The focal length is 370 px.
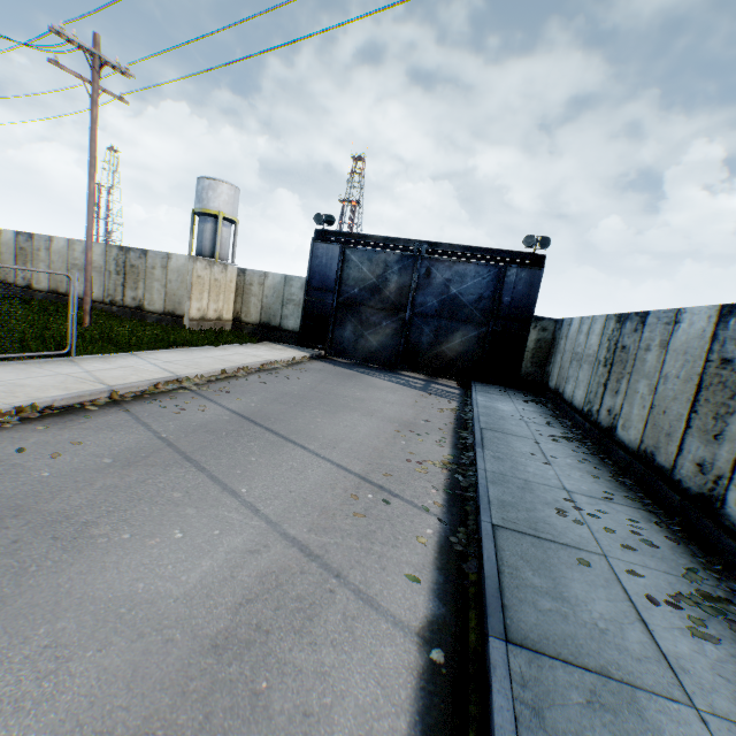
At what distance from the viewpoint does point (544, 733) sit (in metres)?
2.37

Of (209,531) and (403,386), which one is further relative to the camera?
(403,386)

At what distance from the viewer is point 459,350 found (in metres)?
17.5

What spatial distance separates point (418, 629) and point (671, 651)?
220 cm

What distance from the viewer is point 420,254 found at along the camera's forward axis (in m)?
17.6

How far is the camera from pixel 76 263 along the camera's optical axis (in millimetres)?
18734

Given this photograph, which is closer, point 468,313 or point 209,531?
point 209,531

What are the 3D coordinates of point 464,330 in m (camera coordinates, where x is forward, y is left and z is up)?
(17.41, -4.54, 1.77)

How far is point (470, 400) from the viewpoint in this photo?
13.5 m

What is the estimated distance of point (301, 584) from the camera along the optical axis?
354 centimetres

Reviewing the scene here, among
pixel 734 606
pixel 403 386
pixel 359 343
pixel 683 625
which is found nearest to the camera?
pixel 683 625

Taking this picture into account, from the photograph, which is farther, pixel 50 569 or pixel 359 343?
pixel 359 343

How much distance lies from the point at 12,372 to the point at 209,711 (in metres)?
8.72

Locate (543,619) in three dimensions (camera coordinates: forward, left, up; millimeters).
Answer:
(3334, -1589, -2276)

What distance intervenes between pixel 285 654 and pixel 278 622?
299 millimetres

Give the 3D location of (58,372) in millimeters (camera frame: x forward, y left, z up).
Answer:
(8297, 6988, -91)

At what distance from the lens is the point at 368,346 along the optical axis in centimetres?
1869

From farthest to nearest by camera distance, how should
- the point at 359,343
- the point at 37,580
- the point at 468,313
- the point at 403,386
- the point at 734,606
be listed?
the point at 359,343 > the point at 468,313 > the point at 403,386 > the point at 734,606 > the point at 37,580

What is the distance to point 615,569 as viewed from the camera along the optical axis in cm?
427

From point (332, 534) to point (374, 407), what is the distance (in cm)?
616

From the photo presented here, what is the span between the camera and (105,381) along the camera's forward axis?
8.19 metres

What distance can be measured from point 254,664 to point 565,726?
2.17m

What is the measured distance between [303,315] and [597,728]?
18338mm
